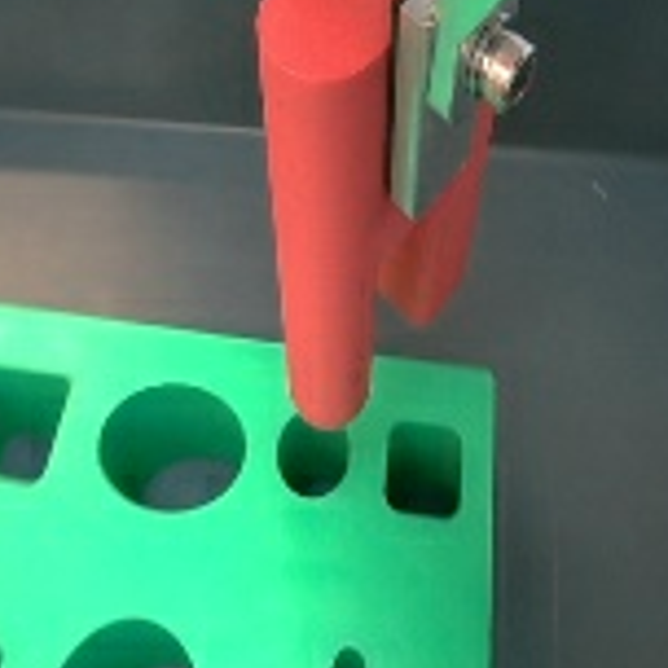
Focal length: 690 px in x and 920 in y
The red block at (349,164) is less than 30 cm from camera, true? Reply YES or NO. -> YES
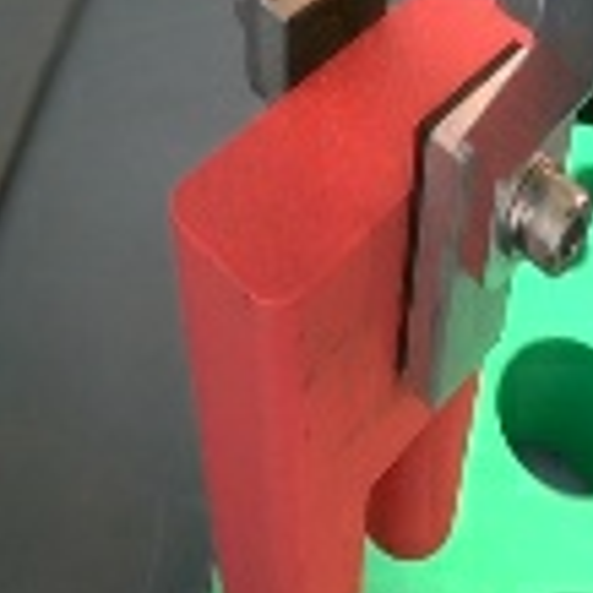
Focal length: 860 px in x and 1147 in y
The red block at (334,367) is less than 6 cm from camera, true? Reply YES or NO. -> NO
